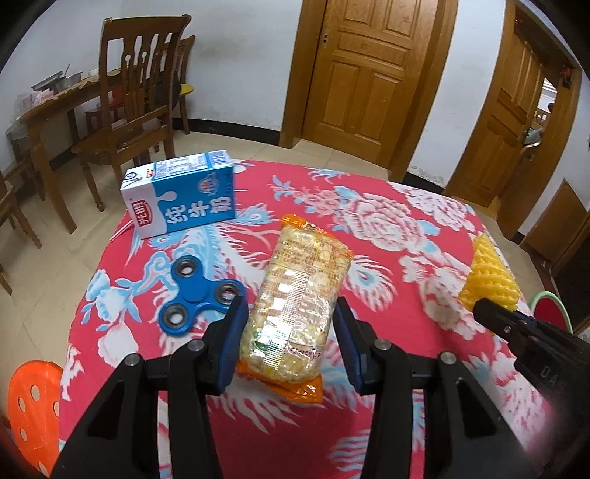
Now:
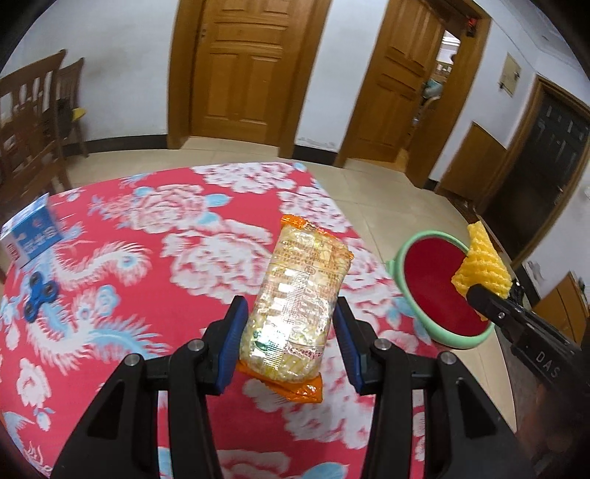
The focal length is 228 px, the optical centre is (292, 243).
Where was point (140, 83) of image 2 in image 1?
[258, 74]
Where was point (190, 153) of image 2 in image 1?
[301, 155]
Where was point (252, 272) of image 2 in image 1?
hidden
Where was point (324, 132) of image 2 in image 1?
[435, 165]
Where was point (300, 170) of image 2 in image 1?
[471, 213]
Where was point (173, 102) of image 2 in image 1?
[292, 101]
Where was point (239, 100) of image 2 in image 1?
[357, 114]
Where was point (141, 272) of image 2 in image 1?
[388, 296]
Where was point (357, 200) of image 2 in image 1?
hidden
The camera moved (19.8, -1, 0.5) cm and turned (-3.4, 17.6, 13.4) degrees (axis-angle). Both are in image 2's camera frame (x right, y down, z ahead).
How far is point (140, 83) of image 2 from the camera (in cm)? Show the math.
In image 1: (258, 74)
Lens distortion: too large to triangulate
Depth by eye ≈ 104.2 cm
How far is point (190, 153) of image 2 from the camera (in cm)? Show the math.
In image 1: (301, 155)
Lens distortion: too large to triangulate
Depth by eye ≈ 148.7 cm
